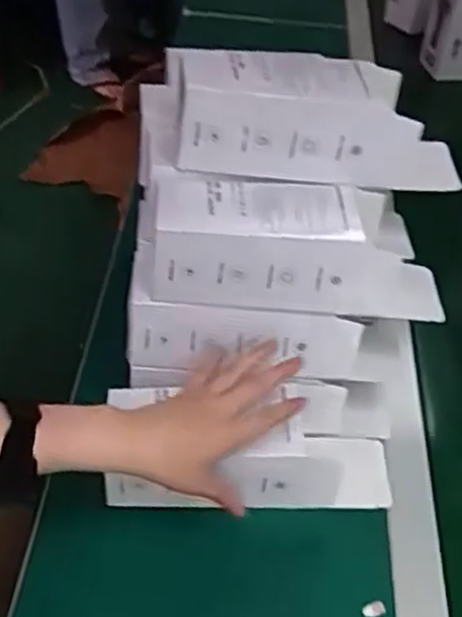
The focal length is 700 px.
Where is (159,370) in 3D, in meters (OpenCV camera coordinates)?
(-0.062, 0.054, 0.612)

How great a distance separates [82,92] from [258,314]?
200.7 cm

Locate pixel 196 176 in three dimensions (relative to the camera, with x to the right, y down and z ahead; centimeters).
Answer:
(-2.8, -10.7, 57.7)

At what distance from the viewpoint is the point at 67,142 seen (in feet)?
7.005

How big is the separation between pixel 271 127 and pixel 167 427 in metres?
0.244

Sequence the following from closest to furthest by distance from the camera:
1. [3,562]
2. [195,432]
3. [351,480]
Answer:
[195,432], [351,480], [3,562]

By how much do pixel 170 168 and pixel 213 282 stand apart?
10.3cm

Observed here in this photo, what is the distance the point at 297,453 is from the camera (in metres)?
0.564

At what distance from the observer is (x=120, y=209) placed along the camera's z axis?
2.005 metres

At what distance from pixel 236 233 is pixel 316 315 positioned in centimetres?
10.1

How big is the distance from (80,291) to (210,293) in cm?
147.6

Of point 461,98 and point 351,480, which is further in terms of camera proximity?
point 461,98

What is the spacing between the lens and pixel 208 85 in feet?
1.753

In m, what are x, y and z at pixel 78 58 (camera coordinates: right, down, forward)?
(-0.518, -0.852, 2.449)

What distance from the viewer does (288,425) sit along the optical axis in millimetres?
551

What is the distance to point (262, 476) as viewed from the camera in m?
0.575

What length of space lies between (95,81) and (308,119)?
2100 mm

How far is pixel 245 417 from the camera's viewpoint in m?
0.526

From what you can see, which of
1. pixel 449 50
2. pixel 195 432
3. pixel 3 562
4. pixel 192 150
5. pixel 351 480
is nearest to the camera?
pixel 195 432

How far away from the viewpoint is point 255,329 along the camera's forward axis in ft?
1.915

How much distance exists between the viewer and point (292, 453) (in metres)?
0.562

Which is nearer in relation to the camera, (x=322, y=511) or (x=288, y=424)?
(x=288, y=424)

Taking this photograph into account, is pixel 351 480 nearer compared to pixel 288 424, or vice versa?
pixel 288 424
